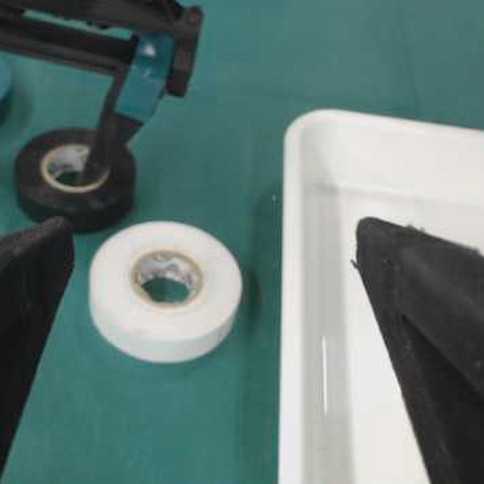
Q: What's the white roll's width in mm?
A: I'd put it at 74 millimeters.
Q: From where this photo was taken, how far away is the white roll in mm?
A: About 420 millimeters.
